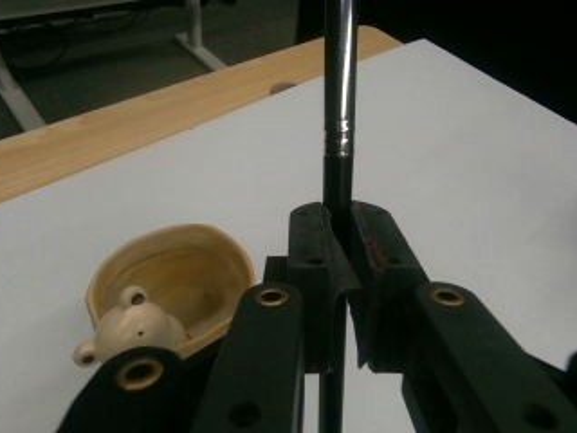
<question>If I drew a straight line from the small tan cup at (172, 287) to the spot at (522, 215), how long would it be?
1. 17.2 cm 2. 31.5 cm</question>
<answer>2. 31.5 cm</answer>
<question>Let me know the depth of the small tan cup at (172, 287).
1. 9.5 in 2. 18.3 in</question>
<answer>1. 9.5 in</answer>
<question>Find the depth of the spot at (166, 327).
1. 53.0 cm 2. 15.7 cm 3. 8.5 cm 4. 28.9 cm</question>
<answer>2. 15.7 cm</answer>
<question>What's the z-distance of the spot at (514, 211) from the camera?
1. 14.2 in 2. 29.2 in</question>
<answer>1. 14.2 in</answer>
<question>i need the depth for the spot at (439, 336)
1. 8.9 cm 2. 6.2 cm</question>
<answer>2. 6.2 cm</answer>
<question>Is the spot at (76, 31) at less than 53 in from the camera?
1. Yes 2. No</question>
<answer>2. No</answer>
